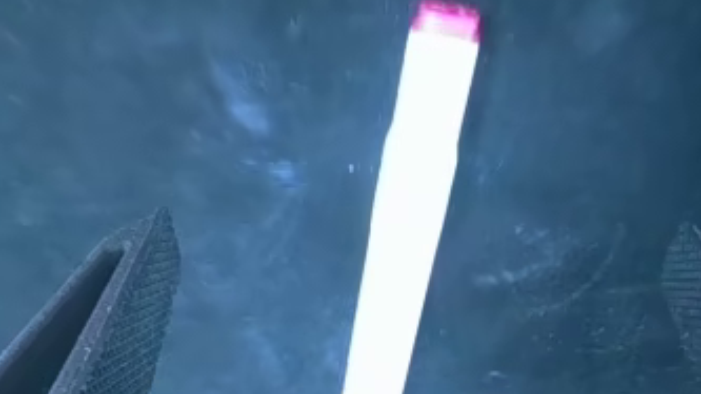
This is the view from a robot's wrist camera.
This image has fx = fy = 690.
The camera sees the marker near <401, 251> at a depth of 6.5 in.
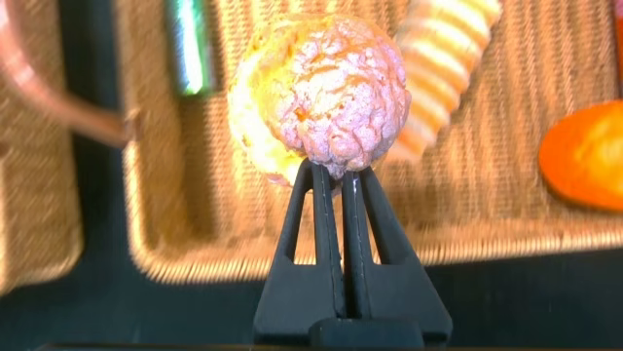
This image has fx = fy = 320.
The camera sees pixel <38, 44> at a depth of 9.6 in.
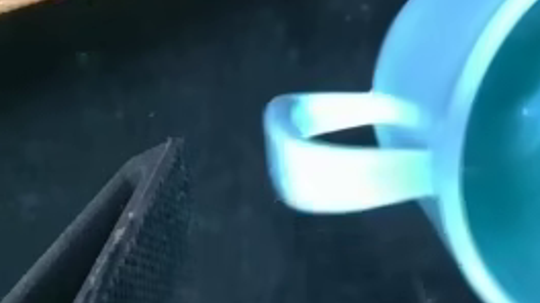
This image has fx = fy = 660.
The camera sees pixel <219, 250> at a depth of 7.9 in.
